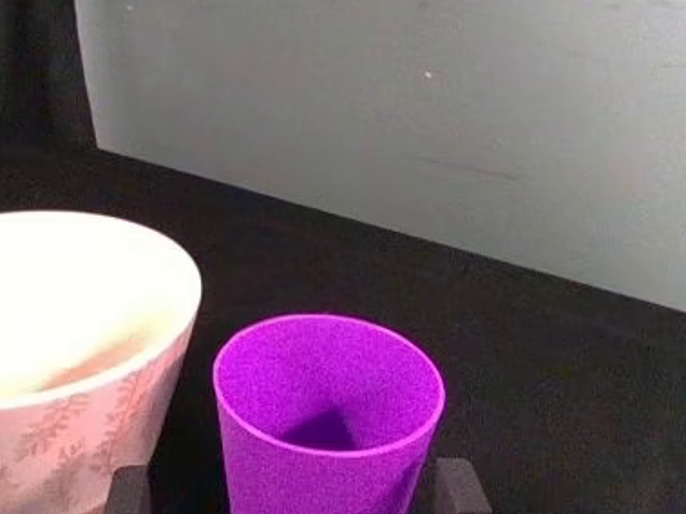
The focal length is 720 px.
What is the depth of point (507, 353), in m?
0.353
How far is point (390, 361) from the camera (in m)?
0.216
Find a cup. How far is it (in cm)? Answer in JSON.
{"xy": [330, 402], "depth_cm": 23.3}
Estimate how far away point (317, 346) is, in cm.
22.6
